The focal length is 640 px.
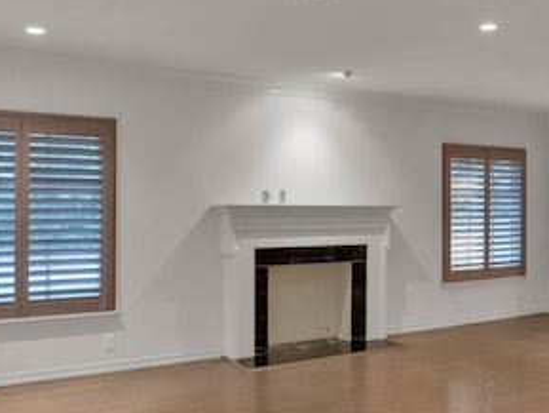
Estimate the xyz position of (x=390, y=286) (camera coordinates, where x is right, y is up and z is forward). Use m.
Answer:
(1.25, -0.85, 6.82)

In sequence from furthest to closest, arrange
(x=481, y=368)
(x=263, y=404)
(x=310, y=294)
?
(x=310, y=294) → (x=481, y=368) → (x=263, y=404)

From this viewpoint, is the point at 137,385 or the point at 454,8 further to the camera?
the point at 137,385

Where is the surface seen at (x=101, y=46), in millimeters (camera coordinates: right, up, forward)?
(-1259, 1182, 4916)

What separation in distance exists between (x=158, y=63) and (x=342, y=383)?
2.97 meters

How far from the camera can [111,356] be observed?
547cm

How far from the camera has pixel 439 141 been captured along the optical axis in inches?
279

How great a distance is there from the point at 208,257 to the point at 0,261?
1.64 meters

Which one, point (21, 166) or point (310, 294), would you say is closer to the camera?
point (21, 166)

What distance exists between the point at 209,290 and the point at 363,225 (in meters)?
1.62

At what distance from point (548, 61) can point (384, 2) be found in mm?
2053

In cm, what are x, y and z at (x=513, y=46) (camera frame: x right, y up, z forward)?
(176, 117, 455)

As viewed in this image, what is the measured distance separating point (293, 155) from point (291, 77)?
809mm

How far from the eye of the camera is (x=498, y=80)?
228 inches

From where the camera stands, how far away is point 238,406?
4487 millimetres

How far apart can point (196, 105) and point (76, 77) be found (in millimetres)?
1015

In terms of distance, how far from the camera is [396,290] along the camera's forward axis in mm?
6849

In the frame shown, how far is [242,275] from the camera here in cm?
576

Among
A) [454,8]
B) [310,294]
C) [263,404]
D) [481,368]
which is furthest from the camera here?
[310,294]

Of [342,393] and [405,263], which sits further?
[405,263]

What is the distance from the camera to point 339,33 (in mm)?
4340

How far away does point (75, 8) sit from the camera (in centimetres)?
398

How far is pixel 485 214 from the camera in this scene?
7.42 meters
